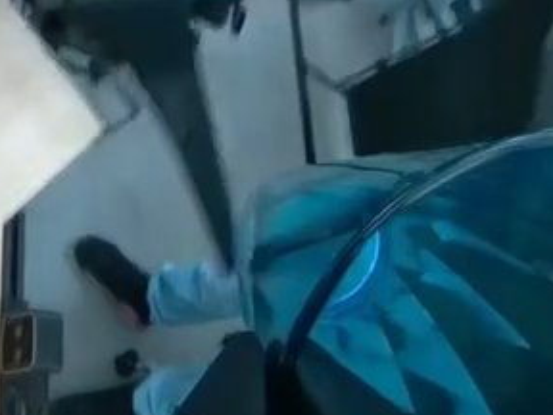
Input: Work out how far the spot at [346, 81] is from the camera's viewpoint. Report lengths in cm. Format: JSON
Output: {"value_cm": 286.3}
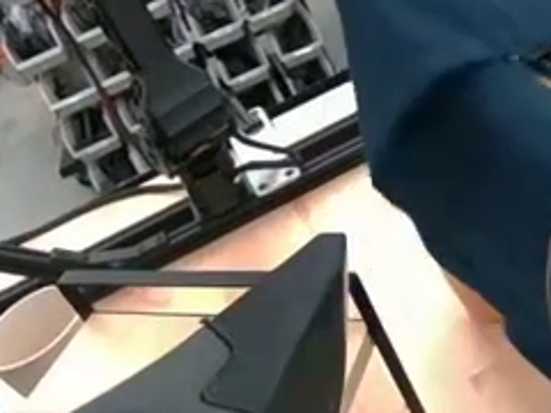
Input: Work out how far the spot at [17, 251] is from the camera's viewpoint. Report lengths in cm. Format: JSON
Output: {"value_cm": 74.0}
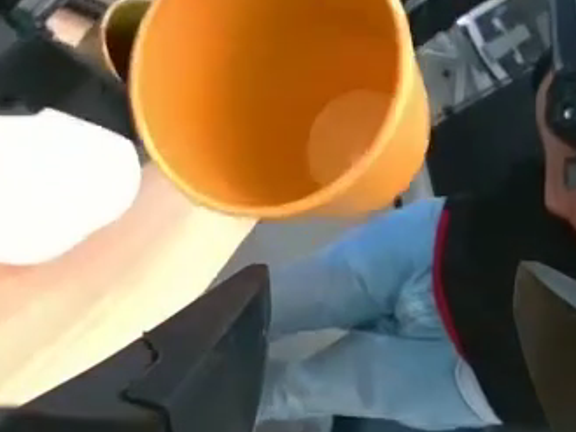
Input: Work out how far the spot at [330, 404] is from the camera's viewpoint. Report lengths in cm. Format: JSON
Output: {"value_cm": 108.3}
